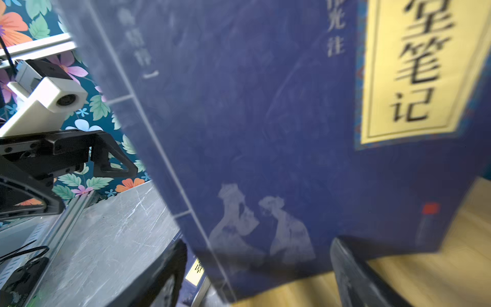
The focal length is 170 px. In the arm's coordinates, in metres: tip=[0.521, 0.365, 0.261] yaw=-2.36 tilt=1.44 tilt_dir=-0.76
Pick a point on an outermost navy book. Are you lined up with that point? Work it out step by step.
Outermost navy book: pixel (265, 120)
Going straight down, the gripper lands at: (254, 246)
Error right in the image: about 0.016 m
Error up in the image: about 0.009 m
Image right, in the arm's axes = (cos(yaw), sin(yaw)) = (cos(-2.36), sin(-2.36)) = (-0.710, -0.704)
Image up, in the arm's axes = (-sin(yaw), cos(yaw)) = (0.704, -0.710)
Move = error right * image right + error up * image up = 0.016 * (-0.710, -0.704) + 0.009 * (0.704, -0.710) = (-0.005, -0.018) m
Target = tip + move = (0.521, 0.365) + (-0.005, -0.018) = (0.516, 0.347) m
Distance to move = sqrt((-0.005)^2 + (-0.018)^2) = 0.019 m
Lined up (within 0.02 m)? 0.019 < 0.02, so yes
